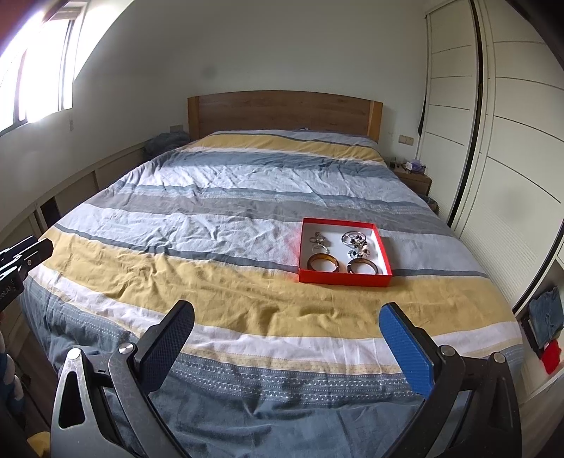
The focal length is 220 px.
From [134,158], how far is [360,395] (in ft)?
7.678

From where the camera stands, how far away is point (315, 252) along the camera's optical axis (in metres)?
0.537

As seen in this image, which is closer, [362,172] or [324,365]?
[324,365]

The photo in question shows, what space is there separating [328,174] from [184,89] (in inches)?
71.31

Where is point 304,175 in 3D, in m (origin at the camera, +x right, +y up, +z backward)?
(0.087, 0.317, -1.036)

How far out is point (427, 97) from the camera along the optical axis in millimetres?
1470

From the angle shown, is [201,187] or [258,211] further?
[201,187]

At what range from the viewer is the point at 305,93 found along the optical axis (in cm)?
162.9

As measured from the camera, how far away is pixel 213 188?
0.857 m

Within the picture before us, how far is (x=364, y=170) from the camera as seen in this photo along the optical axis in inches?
48.21

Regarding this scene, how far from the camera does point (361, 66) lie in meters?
1.445

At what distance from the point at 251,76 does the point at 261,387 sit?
7.246 ft

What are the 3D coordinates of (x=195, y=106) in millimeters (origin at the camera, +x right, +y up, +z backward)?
(-901, 1320, -1715)

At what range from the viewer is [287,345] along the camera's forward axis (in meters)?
0.327

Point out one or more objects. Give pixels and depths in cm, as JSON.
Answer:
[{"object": "wooden headboard", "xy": [282, 109], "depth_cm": 172.3}, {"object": "red tray", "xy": [344, 280], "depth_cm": 43.8}]

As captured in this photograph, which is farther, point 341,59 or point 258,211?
point 341,59

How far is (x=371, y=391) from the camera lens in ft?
0.822

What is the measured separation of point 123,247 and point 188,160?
969 mm
